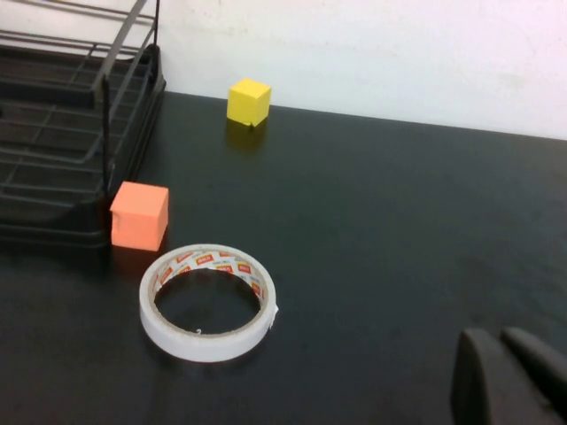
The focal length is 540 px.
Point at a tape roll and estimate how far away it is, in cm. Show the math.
Pixel: (183, 344)
Endpoints: (140, 303), (275, 303)
Size in pixels = 275 - 140 = 135 px
Physical size ≈ 9.2 cm
Distance from the camera = focal length * physical size / size in pixels = 540 * 9.2 / 135 = 36.8 cm
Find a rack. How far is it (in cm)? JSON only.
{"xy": [81, 96], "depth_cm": 33.9}
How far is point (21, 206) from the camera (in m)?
0.407
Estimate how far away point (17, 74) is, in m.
0.572
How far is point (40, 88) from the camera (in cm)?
33.4
